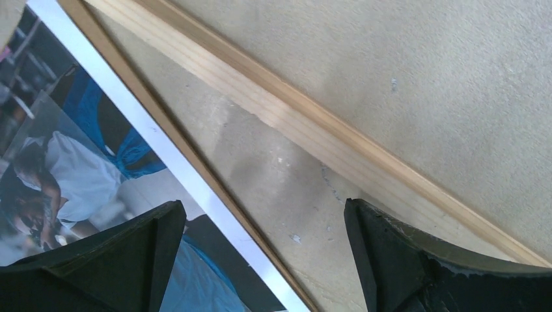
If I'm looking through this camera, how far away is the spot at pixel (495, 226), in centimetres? Looking through the camera, the spot at pixel (495, 226) is about 15 centimetres away.
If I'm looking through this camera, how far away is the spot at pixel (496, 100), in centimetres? Looking through the camera, the spot at pixel (496, 100) is about 13 centimetres away.
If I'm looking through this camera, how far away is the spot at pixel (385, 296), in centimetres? Looking through the camera, the spot at pixel (385, 296) is about 10 centimetres away.
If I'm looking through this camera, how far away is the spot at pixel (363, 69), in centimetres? Looking through the camera, the spot at pixel (363, 69) is about 14 centimetres away.
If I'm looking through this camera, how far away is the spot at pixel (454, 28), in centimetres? Looking through the camera, the spot at pixel (454, 28) is about 12 centimetres away.
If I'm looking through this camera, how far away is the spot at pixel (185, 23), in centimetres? Looking through the camera, the spot at pixel (185, 23) is about 15 centimetres away.
